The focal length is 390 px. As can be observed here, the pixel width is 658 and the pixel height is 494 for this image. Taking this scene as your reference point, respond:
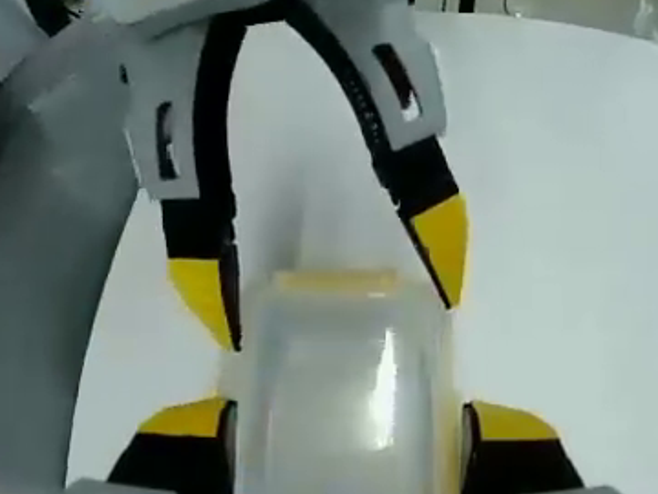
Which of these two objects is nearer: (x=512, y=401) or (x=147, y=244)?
(x=512, y=401)

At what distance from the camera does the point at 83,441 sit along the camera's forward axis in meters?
0.219

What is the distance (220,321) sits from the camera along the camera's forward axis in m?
0.147

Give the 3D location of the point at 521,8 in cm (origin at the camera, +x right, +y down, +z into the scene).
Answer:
(132.0, -162.1, 201.2)

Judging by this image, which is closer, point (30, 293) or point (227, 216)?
point (227, 216)

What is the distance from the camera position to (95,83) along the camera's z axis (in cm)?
32.3

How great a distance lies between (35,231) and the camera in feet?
0.878

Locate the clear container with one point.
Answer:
(339, 454)

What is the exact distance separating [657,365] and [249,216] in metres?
0.346

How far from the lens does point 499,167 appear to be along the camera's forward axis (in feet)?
1.008

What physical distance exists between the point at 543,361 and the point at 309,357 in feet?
0.512

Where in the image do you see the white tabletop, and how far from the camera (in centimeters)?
(635, 225), 25.9 centimeters

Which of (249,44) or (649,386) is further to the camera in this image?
(249,44)

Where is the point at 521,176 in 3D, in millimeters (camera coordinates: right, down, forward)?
(168, -59, 300)

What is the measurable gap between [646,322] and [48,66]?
1.881 feet

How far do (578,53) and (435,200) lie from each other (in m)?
0.485

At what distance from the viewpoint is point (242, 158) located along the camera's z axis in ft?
1.138

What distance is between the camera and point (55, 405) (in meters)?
0.248

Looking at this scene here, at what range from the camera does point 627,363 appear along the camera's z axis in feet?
0.671
